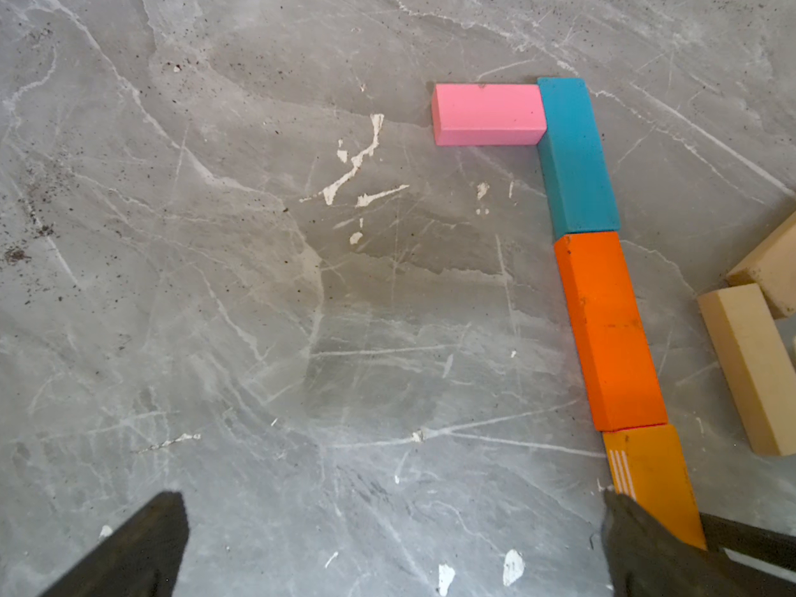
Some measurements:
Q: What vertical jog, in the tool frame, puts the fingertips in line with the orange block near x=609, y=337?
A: Down by 2.9 centimeters
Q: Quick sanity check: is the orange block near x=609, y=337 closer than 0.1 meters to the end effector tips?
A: No
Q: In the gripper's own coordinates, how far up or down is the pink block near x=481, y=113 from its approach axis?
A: Up by 5.6 centimeters
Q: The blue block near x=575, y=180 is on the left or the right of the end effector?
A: Right
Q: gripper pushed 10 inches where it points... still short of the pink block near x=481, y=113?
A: No
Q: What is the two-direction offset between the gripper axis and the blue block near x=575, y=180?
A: Right by 10.1 centimeters, then up by 2.7 centimeters
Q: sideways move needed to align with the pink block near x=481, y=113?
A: Right by 5.3 centimeters
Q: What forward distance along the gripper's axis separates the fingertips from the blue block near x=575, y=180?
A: 16.3 centimeters
